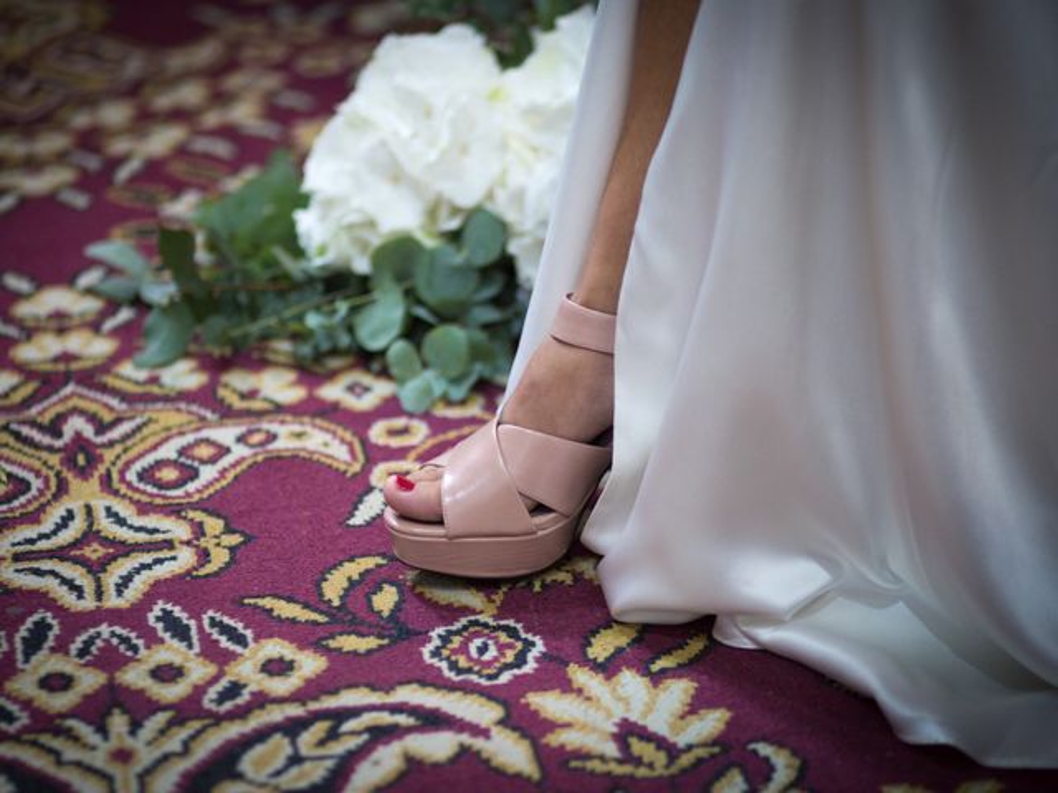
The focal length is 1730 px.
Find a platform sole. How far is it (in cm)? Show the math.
Location: (478, 549)
Edges: (394, 547), (566, 550)
Size in pixels = √((566 − 394)² + (550 − 547)²) = 172 px
Actual size ≈ 11.3 cm
Depth = focal length × actual size ÷ size in pixels = 1730 × 11.3 ÷ 172 = 113.7 cm
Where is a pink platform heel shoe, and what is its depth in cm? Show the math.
Location: (505, 483)
Edges: (448, 572), (614, 318)
Size in pixels = √((614 − 448)² + (572 − 318)²) = 303 px
Actual size ≈ 19.9 cm
Depth = focal length × actual size ÷ size in pixels = 1730 × 19.9 ÷ 303 = 113.6 cm
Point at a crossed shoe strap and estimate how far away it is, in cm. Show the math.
Location: (513, 478)
Edges: (442, 499), (609, 455)
Size in pixels = √((609 − 442)² + (499 − 455)²) = 173 px
Actual size ≈ 11.3 cm
Depth = focal length × actual size ÷ size in pixels = 1730 × 11.3 ÷ 173 = 113.0 cm
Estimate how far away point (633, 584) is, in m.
1.10
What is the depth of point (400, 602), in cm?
113.2
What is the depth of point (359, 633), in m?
1.10
